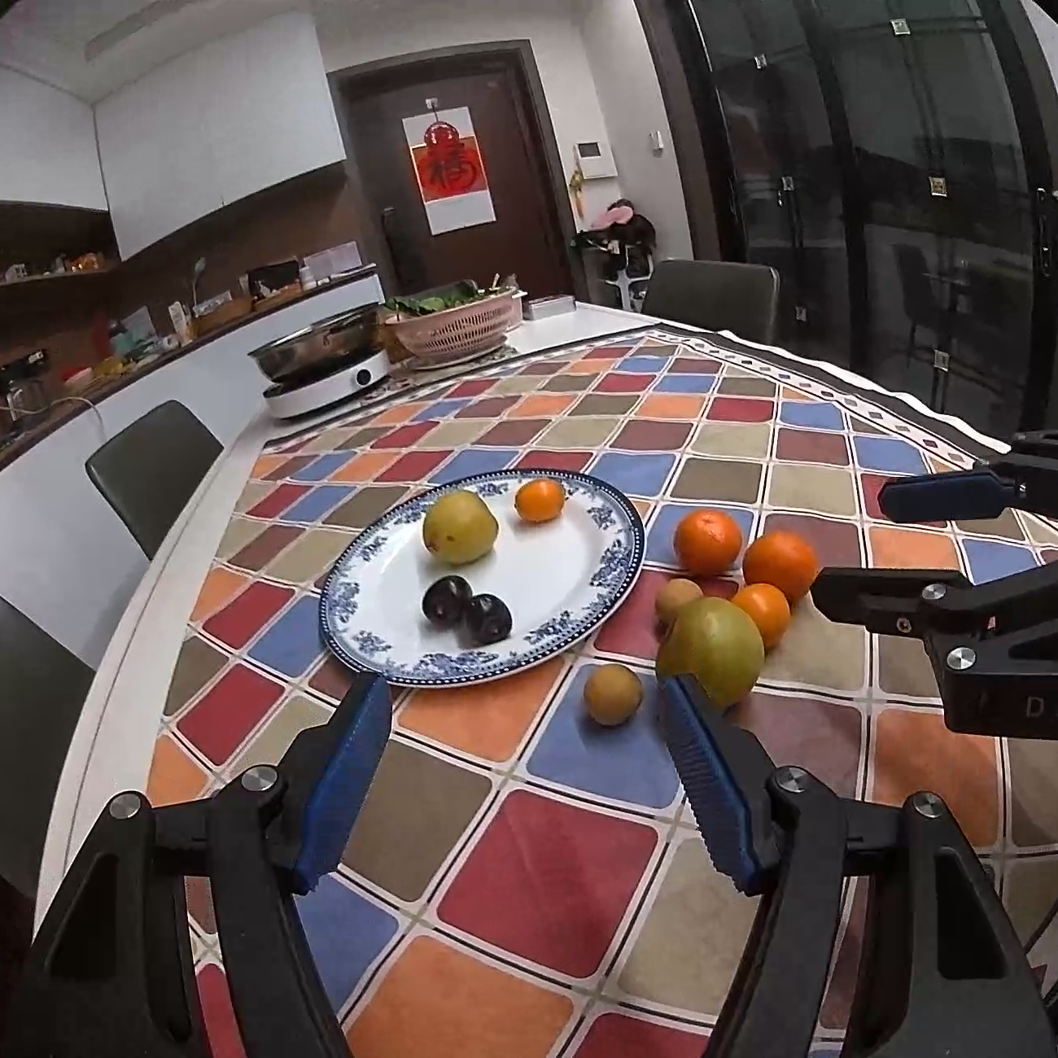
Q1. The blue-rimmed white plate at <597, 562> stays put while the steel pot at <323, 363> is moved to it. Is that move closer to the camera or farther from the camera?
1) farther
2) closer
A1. 2) closer

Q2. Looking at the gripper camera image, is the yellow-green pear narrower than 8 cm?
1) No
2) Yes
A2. 2) Yes

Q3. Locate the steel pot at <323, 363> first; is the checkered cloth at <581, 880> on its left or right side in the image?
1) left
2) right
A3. 2) right

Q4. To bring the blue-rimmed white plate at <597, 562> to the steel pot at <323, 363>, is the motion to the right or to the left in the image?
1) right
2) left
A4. 2) left

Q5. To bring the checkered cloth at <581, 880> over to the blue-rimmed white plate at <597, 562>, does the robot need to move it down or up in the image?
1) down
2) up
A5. 2) up

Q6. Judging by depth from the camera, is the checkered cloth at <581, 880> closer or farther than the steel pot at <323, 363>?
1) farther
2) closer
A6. 2) closer

